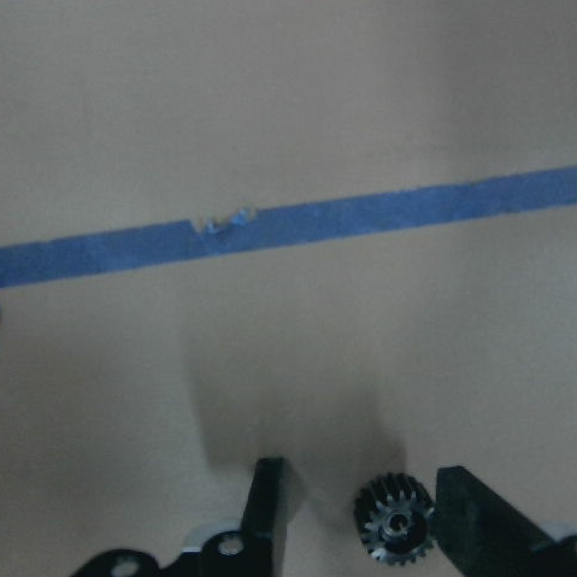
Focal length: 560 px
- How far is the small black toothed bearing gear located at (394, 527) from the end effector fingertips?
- About 1.4 cm
